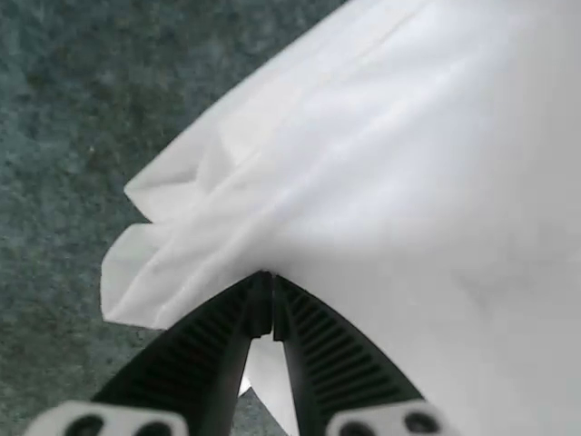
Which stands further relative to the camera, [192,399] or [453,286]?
[453,286]

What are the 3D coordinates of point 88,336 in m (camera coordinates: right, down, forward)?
(-0.076, 0.042, 0.147)

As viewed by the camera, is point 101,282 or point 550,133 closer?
point 550,133

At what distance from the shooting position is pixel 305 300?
115 millimetres

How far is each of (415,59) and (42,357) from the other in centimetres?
16.2

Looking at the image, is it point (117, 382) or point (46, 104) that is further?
point (46, 104)

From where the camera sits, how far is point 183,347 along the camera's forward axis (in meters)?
0.095

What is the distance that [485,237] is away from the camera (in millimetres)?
123

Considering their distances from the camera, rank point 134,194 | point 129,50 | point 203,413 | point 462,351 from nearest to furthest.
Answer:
1. point 203,413
2. point 129,50
3. point 134,194
4. point 462,351

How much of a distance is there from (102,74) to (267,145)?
45mm

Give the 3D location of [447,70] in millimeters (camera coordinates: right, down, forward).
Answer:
(37, -37, 104)

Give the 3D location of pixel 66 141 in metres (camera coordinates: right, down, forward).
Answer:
(-0.064, -0.021, 0.113)

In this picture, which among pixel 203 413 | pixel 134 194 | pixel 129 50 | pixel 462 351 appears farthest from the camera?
pixel 462 351

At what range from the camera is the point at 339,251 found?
0.406 ft

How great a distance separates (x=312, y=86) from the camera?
105mm

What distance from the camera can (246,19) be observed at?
3.80 inches

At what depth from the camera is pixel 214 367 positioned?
9.1cm

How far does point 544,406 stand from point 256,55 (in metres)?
0.161

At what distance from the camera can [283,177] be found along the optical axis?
0.368ft

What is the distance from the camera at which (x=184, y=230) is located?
0.123 m

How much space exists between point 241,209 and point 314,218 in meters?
0.022

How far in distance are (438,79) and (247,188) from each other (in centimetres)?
5.7

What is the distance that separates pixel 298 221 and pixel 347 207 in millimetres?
15
